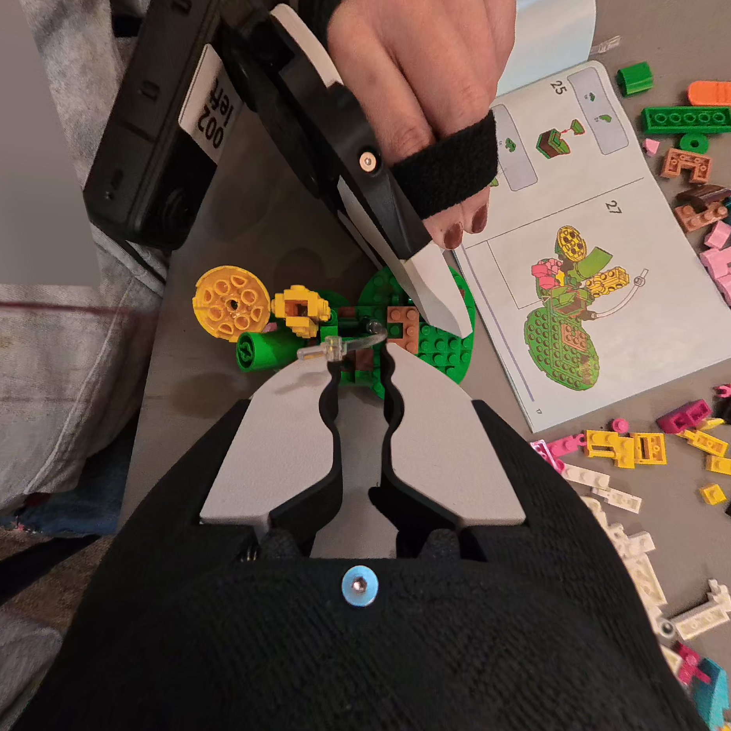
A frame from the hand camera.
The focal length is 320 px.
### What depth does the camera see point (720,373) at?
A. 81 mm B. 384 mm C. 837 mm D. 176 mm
D. 176 mm

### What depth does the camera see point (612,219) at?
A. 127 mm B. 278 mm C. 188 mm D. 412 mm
C. 188 mm

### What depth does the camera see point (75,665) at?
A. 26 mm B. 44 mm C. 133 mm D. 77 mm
B. 44 mm

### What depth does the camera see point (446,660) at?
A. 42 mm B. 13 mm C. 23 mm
A. 42 mm

